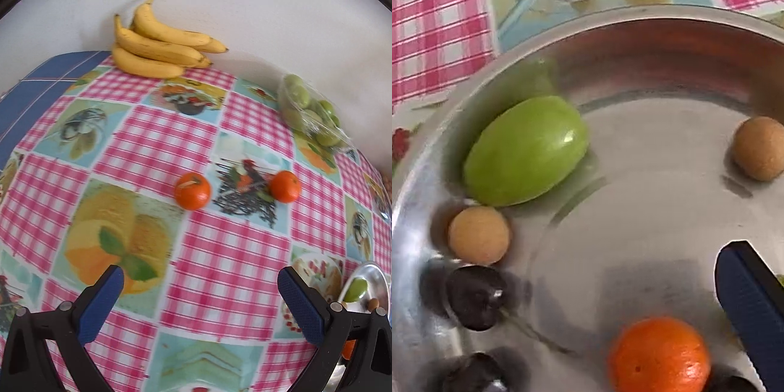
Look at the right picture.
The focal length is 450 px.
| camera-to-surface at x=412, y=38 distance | 22.9 cm |
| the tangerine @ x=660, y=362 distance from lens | 14.8 cm |
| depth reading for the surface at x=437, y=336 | 18.2 cm |
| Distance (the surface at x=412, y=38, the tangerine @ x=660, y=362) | 21.2 cm |
